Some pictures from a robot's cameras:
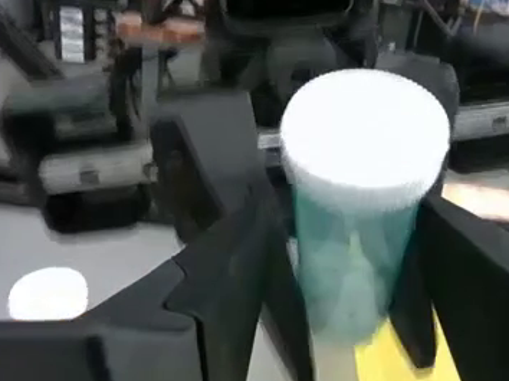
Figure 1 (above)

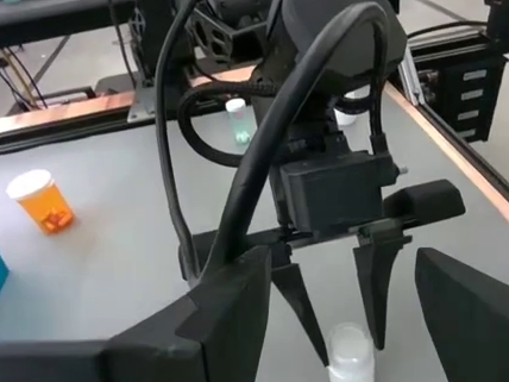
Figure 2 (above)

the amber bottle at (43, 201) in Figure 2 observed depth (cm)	44.0
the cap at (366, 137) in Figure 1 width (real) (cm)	2.6
